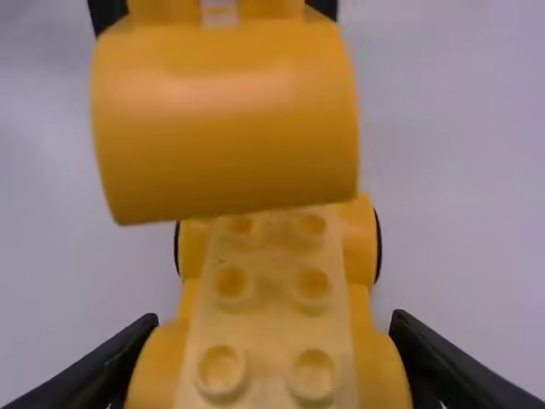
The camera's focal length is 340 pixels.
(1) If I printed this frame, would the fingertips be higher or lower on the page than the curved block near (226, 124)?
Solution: lower
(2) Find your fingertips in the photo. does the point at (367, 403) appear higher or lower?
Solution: lower
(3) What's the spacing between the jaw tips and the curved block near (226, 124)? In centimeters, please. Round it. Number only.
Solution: 7
